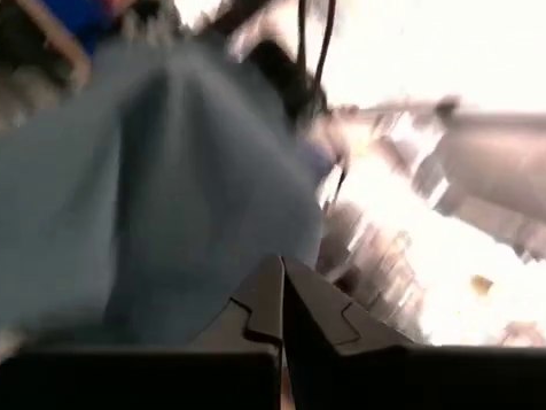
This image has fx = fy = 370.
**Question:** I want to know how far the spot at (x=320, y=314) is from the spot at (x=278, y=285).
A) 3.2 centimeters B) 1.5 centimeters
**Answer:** B

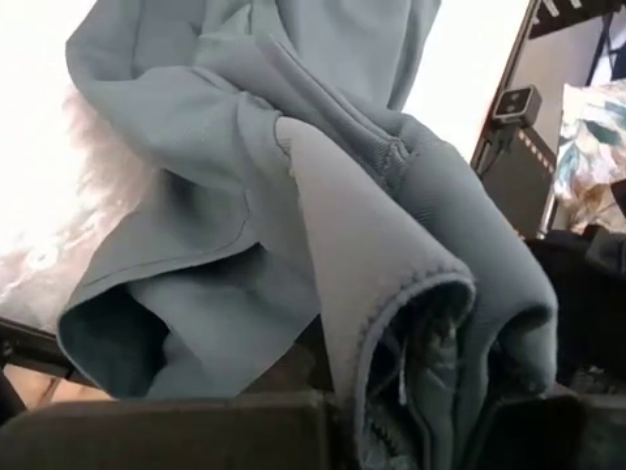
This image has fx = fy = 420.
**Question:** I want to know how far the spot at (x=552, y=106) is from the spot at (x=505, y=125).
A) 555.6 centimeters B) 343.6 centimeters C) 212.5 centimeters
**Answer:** C

